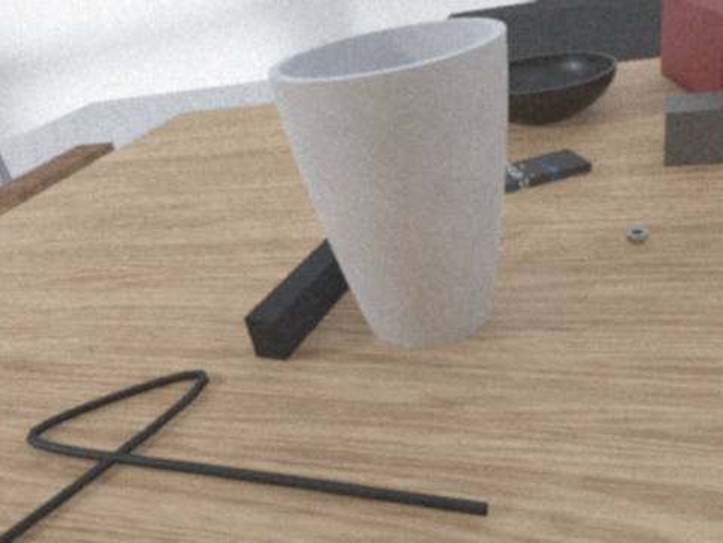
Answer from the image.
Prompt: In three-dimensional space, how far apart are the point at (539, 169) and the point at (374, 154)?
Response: 9 in

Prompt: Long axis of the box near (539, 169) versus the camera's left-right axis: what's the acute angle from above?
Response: 10 deg

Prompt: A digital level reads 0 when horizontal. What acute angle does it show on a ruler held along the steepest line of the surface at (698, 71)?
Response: 90 deg

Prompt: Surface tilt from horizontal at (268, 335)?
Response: 89 deg

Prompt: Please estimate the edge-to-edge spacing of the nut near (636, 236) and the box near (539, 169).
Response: 4 in

